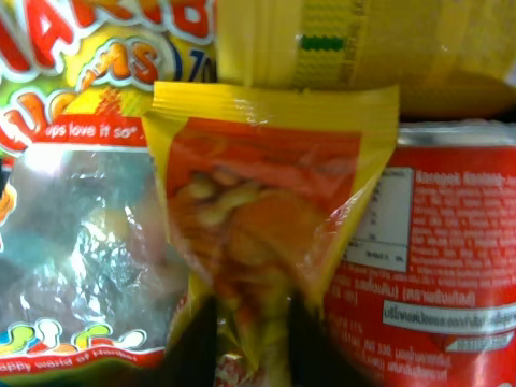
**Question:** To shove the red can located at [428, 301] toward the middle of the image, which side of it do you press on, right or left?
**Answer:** right

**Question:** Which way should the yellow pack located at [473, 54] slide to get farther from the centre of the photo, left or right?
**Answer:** right

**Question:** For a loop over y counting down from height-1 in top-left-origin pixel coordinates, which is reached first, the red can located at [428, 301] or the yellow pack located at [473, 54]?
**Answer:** the red can

